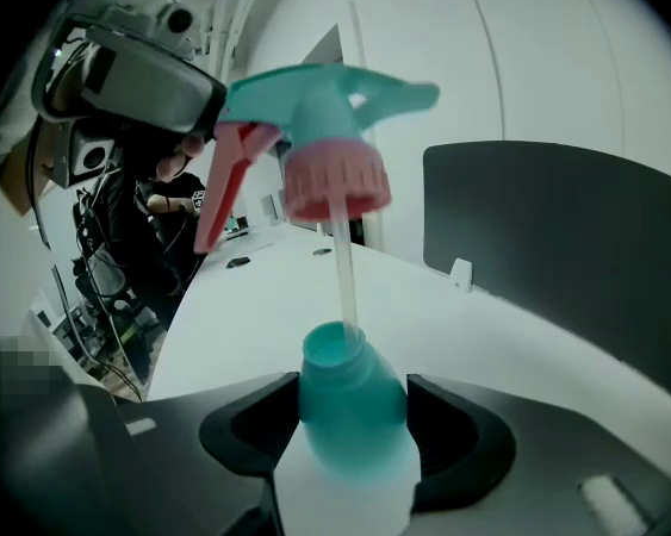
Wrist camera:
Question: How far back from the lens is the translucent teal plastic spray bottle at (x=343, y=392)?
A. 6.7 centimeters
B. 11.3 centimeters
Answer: A

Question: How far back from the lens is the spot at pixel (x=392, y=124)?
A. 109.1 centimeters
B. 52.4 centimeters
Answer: B

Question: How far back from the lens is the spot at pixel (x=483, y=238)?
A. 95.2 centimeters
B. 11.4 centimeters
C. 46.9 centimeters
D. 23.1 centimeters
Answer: D

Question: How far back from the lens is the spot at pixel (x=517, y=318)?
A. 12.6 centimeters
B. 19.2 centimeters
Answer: B

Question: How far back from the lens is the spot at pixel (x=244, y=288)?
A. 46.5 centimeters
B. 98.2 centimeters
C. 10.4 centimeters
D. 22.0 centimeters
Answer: A

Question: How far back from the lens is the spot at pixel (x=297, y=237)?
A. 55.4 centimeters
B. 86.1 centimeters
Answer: B

